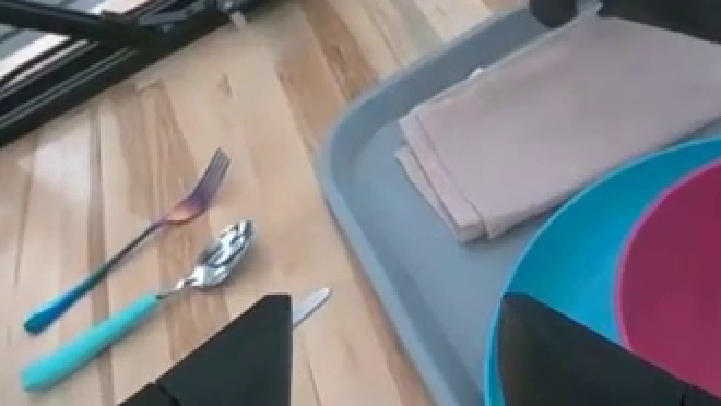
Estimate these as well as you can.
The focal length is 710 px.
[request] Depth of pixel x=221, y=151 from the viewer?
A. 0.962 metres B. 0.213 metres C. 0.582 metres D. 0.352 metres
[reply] C. 0.582 metres
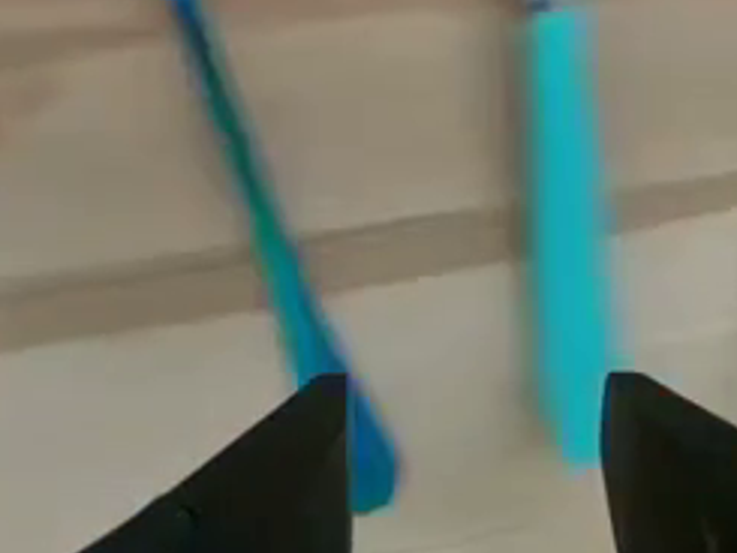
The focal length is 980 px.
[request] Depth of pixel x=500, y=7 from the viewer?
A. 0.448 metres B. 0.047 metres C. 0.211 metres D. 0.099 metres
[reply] C. 0.211 metres
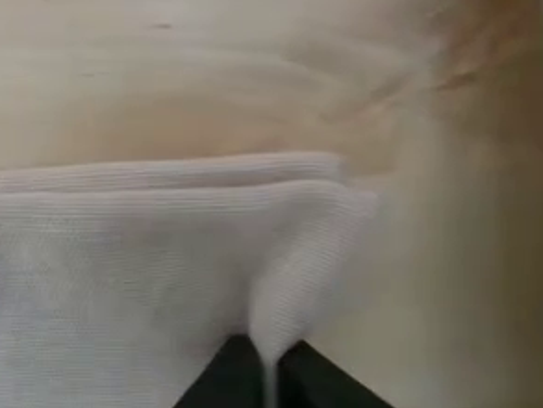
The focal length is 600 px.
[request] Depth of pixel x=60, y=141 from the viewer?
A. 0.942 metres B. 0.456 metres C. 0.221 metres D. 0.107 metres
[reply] D. 0.107 metres
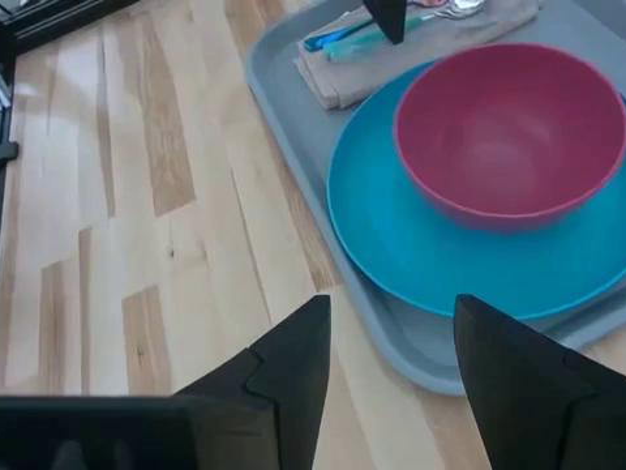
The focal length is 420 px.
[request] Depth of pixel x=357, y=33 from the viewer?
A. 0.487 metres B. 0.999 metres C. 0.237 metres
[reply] A. 0.487 metres
